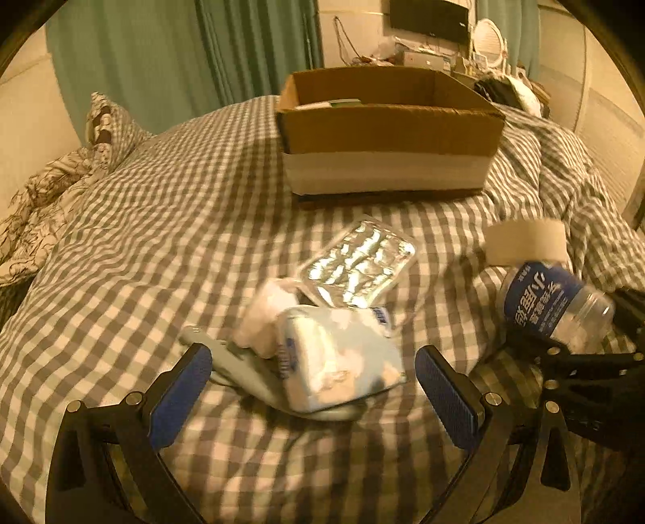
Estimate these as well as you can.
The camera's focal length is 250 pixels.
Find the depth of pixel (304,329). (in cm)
I'd say 11.6 cm.
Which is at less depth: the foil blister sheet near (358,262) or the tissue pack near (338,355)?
The tissue pack is in front.
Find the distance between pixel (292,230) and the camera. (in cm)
Approximately 23.5 cm.
